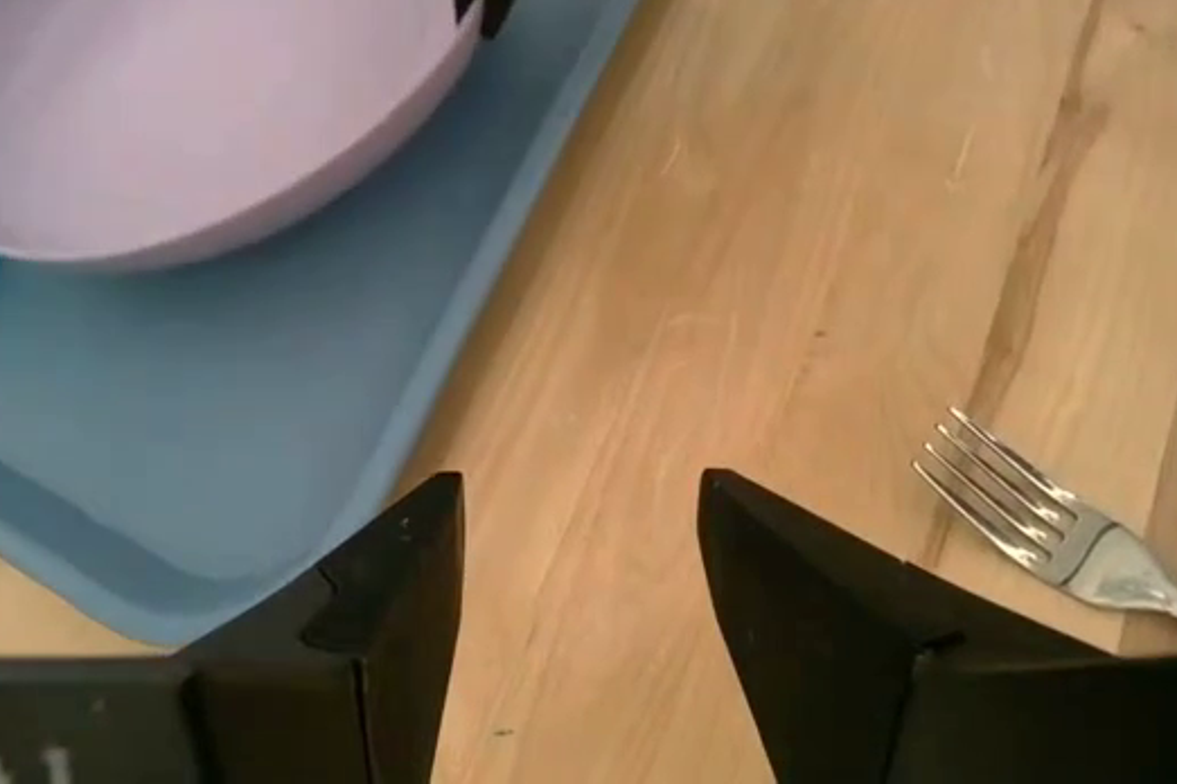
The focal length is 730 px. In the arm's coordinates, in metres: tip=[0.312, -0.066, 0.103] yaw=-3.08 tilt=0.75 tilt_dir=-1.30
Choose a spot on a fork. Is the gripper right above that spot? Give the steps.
Fork: pixel (1045, 528)
Where the gripper would land: (624, 595)
Error right in the image ~ 0.115 m
Error up in the image ~ 0.015 m
Image right, in the arm's axes = (cos(yaw), sin(yaw)) = (cos(-3.08), sin(-3.08)) = (-0.998, -0.062)
Image up, in the arm's axes = (-sin(yaw), cos(yaw)) = (0.062, -0.998)
Move = error right * image right + error up * image up = 0.115 * (-0.998, -0.062) + 0.015 * (0.062, -0.998) = (-0.114, -0.022) m
Target = tip + move = (0.312, -0.066) + (-0.114, -0.022) = (0.198, -0.088) m
Distance to move = sqrt((-0.114)**2 + (-0.022)**2) = 0.116 m
Lined up (within 0.02 m)? 0.116 >= 0.02, so no
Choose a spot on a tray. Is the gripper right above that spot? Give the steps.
Tray: pixel (154, 424)
Where the gripper would land: (624, 595)
Error right in the image ~ -0.172 m
Error up in the image ~ 0.066 m
Image right, in the arm's axes = (cos(yaw), sin(yaw)) = (cos(-3.08), sin(-3.08)) = (-0.998, -0.062)
Image up, in the arm's axes = (-sin(yaw), cos(yaw)) = (0.062, -0.998)
Move = error right * image right + error up * image up = -0.172 * (-0.998, -0.062) + 0.066 * (0.062, -0.998) = (0.176, -0.055) m
Target = tip + move = (0.312, -0.066) + (0.176, -0.055) = (0.488, -0.121) m
Distance to move = sqrt(0.176**2 + (-0.055)**2) = 0.184 m
Lined up (within 0.02 m)? 0.184 >= 0.02, so no
